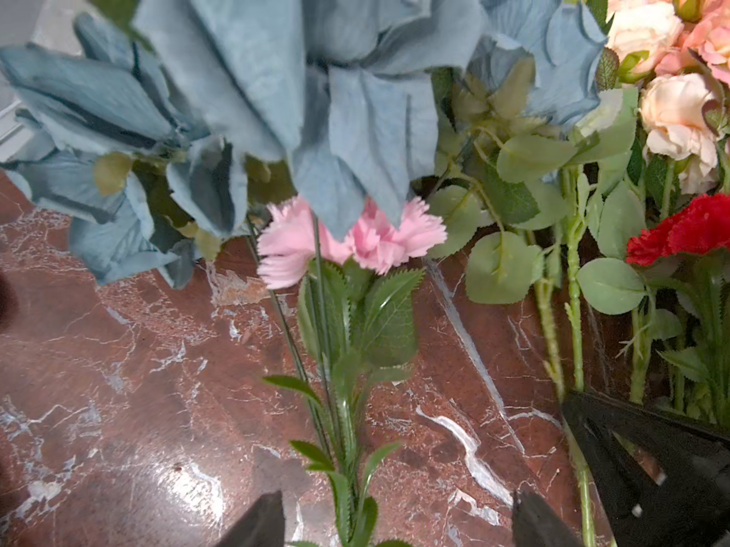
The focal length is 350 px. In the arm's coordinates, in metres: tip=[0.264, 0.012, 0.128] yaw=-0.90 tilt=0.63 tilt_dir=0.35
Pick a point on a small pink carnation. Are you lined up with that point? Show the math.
Small pink carnation: pixel (289, 245)
Where the gripper would land, going straight down: (354, 428)
Offset right in the picture: about -0.034 m
Offset up in the picture: about 0.078 m
Picture right, in the arm's axes = (cos(yaw), sin(yaw)) = (cos(-0.90), sin(-0.90)) = (0.622, -0.783)
Picture up, in the arm's axes = (-sin(yaw), cos(yaw)) = (0.783, 0.622)
Move = offset right * picture right + offset up * picture up = -0.034 * (0.622, -0.783) + 0.078 * (0.783, 0.622) = (0.040, 0.075) m
New position = tip + move = (0.264, 0.012) + (0.040, 0.075) = (0.304, 0.087) m
Distance to move = sqrt(0.040^2 + 0.075^2) = 0.085 m
Lined up (within 0.02 m)? 0.085 >= 0.02, so no
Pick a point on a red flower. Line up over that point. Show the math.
Red flower: pixel (720, 222)
Where the gripper would land, going straight down: (354, 428)
Offset right in the picture: about 0.173 m
Offset up in the picture: about 0.103 m
Picture right, in the arm's axes = (cos(yaw), sin(yaw)) = (cos(-0.90), sin(-0.90)) = (0.622, -0.783)
Picture up, in the arm's axes = (-sin(yaw), cos(yaw)) = (0.783, 0.622)
Move = offset right * picture right + offset up * picture up = 0.173 * (0.622, -0.783) + 0.103 * (0.783, 0.622) = (0.188, -0.071) m
New position = tip + move = (0.264, 0.012) + (0.188, -0.071) = (0.452, -0.059) m
Distance to move = sqrt(0.188^2 + (-0.071)^2) = 0.201 m
Lined up before moving (within 0.02 m)? 0.201 >= 0.02, so no
